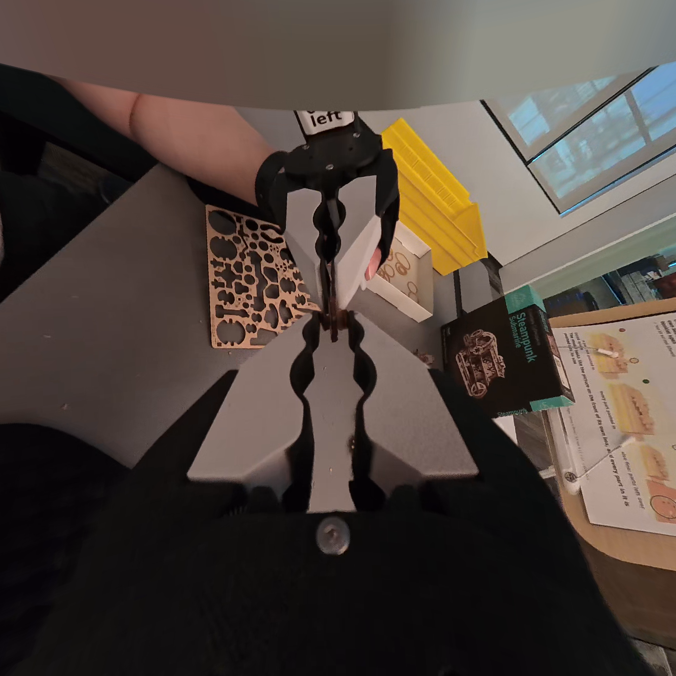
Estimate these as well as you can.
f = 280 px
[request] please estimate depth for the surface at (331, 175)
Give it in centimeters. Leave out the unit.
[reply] 19.9
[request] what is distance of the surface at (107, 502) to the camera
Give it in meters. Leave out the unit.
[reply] 0.189
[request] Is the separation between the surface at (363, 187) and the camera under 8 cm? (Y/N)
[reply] N
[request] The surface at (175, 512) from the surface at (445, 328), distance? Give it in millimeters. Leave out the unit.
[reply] 569
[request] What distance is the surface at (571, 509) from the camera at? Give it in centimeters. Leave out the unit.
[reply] 35.1
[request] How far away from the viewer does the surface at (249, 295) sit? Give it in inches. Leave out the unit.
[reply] 12.8
